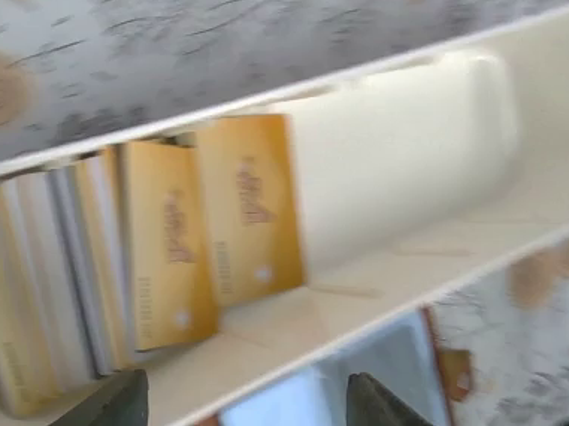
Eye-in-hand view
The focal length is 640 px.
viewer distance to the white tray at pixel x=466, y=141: 36.9 cm
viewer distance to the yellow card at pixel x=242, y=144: 29.5 cm
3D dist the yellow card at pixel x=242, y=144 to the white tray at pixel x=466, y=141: 14.9 cm
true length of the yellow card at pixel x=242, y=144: 8.4 cm
